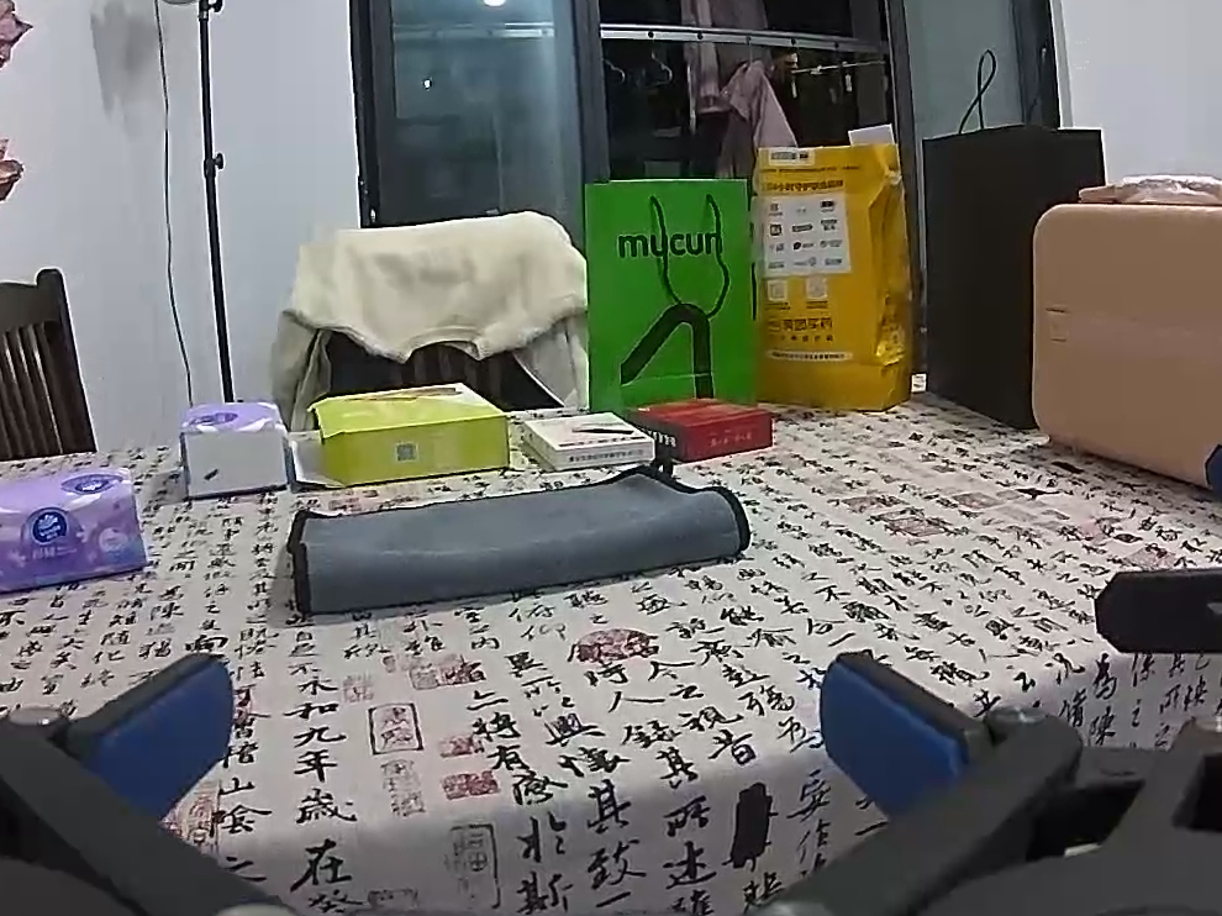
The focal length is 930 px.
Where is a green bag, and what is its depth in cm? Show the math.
Pixel: (667, 295)
Endpoints: (590, 297), (752, 290)
Apparent span = sqrt((752 - 590)^2 + (297 - 290)^2) = 162 px
Physical span: about 18.6 cm
Depth = focal length * physical span / apparent span = 930 * 18.6 / 162 = 106.8 cm
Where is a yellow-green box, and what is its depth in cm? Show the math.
Pixel: (409, 432)
Endpoints: (317, 444), (507, 424)
Apparent span = sqrt((507 - 317)^2 + (444 - 424)^2) = 191 px
Physical span: about 17.7 cm
Depth = focal length * physical span / apparent span = 930 * 17.7 / 191 = 86.2 cm
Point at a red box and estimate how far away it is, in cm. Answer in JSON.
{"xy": [706, 428], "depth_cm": 85.7}
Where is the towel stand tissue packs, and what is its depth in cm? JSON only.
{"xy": [53, 532], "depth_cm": 58.4}
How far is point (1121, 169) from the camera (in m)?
2.78
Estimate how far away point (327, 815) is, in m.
0.34
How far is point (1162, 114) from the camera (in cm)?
276.5
